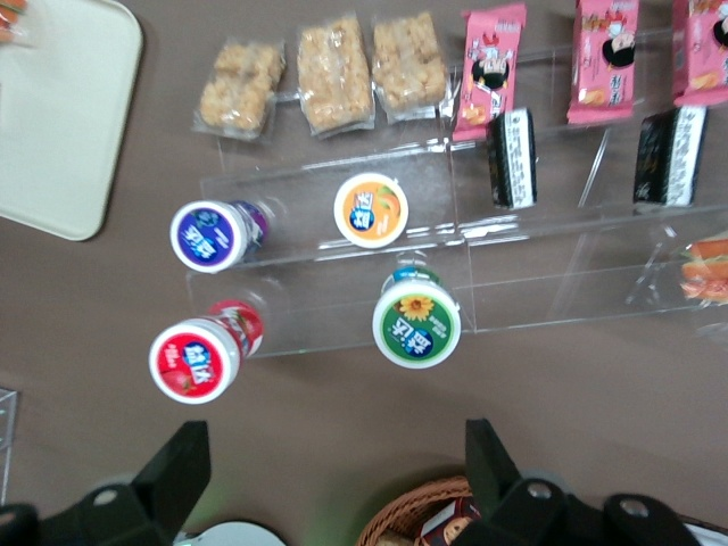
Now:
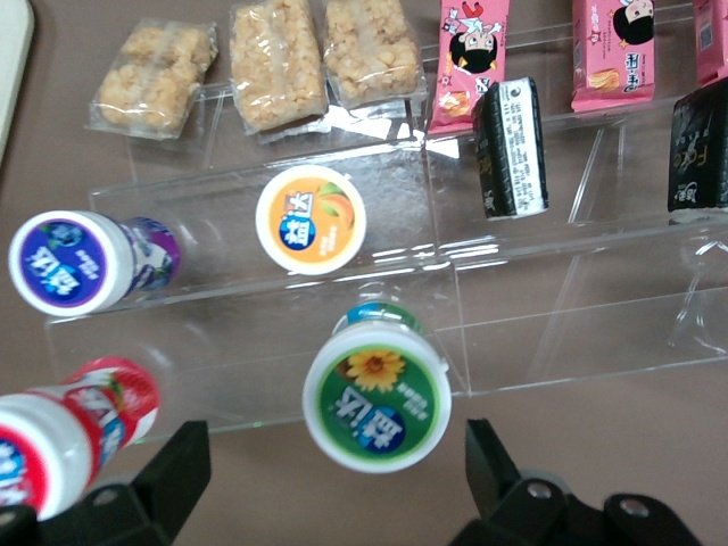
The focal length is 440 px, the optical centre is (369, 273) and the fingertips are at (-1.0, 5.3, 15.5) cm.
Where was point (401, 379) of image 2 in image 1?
[431, 313]
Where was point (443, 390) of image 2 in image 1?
[455, 321]
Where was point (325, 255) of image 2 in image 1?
[380, 234]
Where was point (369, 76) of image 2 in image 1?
[408, 92]
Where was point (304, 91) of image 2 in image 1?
[357, 103]
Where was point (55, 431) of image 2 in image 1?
[223, 340]
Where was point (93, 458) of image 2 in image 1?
[240, 359]
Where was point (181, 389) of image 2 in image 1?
[278, 323]
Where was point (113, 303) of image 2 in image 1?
[235, 263]
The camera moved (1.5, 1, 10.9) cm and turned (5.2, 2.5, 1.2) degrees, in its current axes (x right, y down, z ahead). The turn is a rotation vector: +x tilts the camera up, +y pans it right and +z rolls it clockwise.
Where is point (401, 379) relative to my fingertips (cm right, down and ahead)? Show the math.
Match in image 1: (431, 313)
Lens distortion: small
With the camera's turn undone = (431, 313) rotated by (-5.2, -2.5, -1.2) degrees = (413, 352)
Shift in y = 352 - 379 = -27 px
Pixels from centre = 352 - 273 = 79 px
Depth = (focal length * move down - pixels from centre * move ahead) / shift = (440 * 1 - 79 * 10.9) / (-27) = (440 - 861.1) / (-27) = -421.1 / (-27) = 15.6 cm
Right of the camera = (x - centre x) * depth / focal length = (401 - 369) * 15.6 / 440 = 1.1 cm
Down from the camera = (y - centre y) * depth / focal length = (379 - 273) * 15.6 / 440 = 3.8 cm
From the fingertips = (right, down, depth) - fingertips = (1.1, 3.8, 15.6) - (-1.0, 5.3, 15.5) = (2.1, -1.5, 0.1) cm
Would closing now pinch that exact spot? maybe
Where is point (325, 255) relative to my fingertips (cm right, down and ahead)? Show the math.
Match in image 1: (380, 234)
Lens distortion: small
With the camera's turn undone = (380, 234) rotated by (-5.2, -2.5, -1.2) degrees = (360, 274)
Shift in x = 360 - 325 = 35 px
Pixels from centre = 360 - 369 = -9 px
Depth = (focal length * move right - pixels from centre * move ahead) / shift = (440 * 1.5 - (-9) * 10.9) / 35 = (660 - (-98.1)) / 35 = 758.1 / 35 = 21.7 cm
Right of the camera = (x - centre x) * depth / focal length = (325 - 369) * 21.7 / 440 = -2.2 cm
Down from the camera = (y - centre y) * depth / focal length = (255 - 273) * 21.7 / 440 = -0.9 cm
From the fingertips = (right, down, depth) - fingertips = (-2.2, -0.9, 21.7) - (-1.0, 5.3, 15.5) = (-1.2, -6.2, 6.2) cm
Would closing now pinch that exact spot? no
